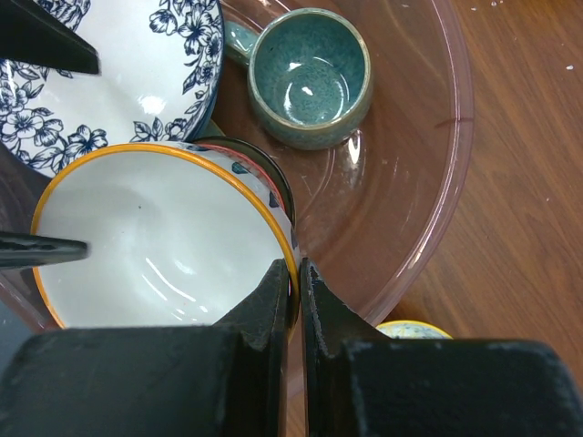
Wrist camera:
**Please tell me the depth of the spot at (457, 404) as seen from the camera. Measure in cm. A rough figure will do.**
Roughly 3 cm.

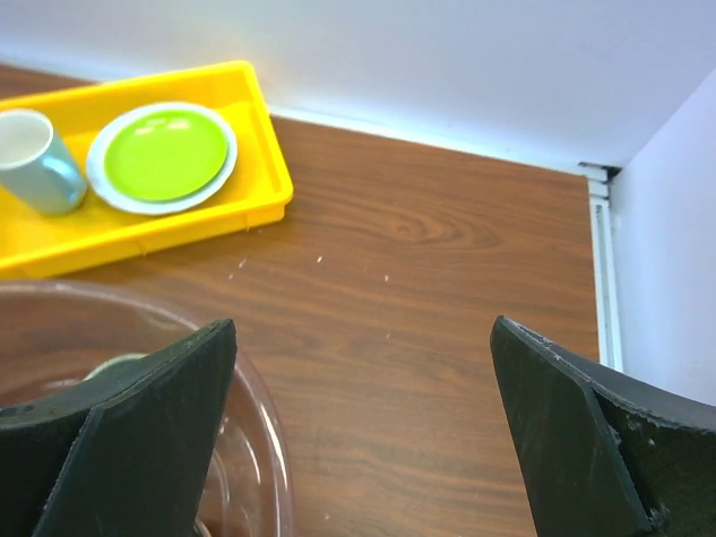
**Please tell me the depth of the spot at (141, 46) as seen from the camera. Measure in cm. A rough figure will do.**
Roughly 64 cm.

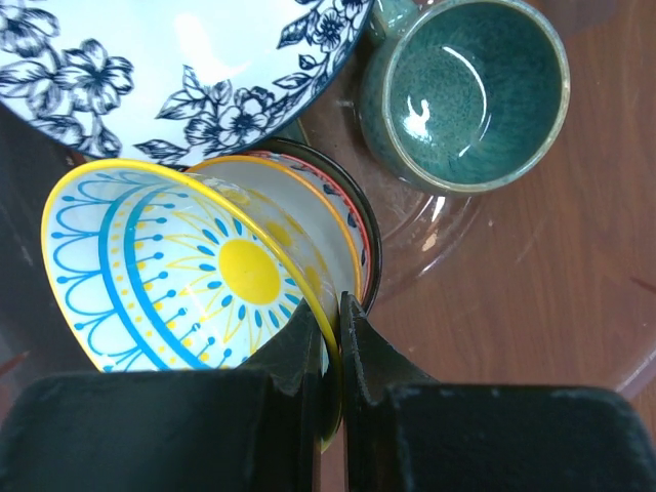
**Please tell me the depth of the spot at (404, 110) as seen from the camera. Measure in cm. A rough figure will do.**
Roughly 27 cm.

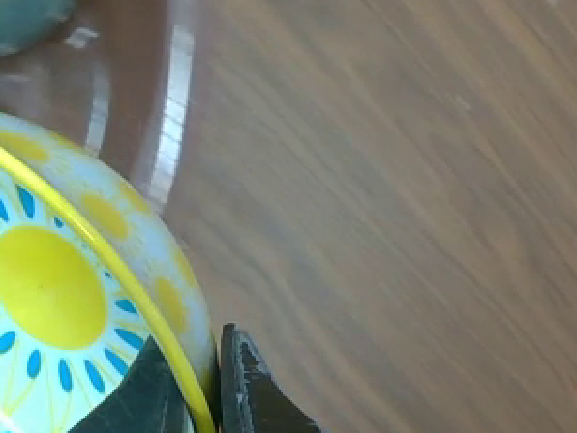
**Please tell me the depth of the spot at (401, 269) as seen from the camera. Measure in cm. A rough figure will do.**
Roughly 41 cm.

